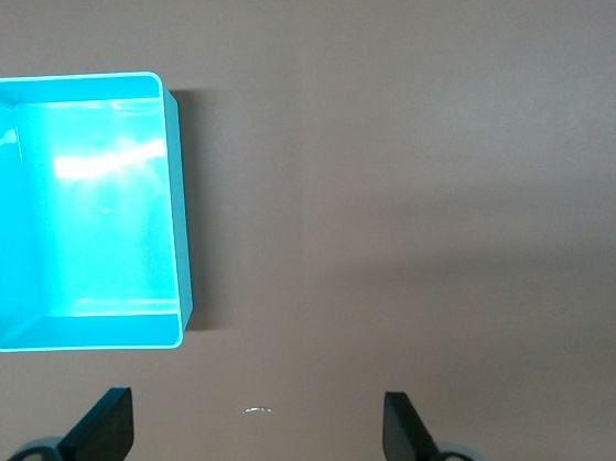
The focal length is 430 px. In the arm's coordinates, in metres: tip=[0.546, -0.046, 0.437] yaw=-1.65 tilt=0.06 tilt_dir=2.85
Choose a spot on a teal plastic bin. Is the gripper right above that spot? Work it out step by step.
Teal plastic bin: at (177, 206)
Where the gripper would land: (282, 251)
Gap right in the image ≈ -0.130 m
Gap up in the image ≈ 0.067 m
Image right, in the arm's axes = (cos(yaw), sin(yaw)) = (cos(-1.65), sin(-1.65)) = (-0.079, -0.997)
Image up, in the arm's axes = (-sin(yaw), cos(yaw)) = (0.997, -0.079)
Move = gap right × image right + gap up × image up = -0.130 × (-0.079, -0.997) + 0.067 × (0.997, -0.079) = (0.077, 0.124) m
Target = tip + move = (0.546, -0.046) + (0.077, 0.124) = (0.623, 0.078) m
Distance to move = √(0.077² + 0.124²) = 0.146 m
Lined up (within 0.02 m)? 0.146 ≥ 0.02, so no
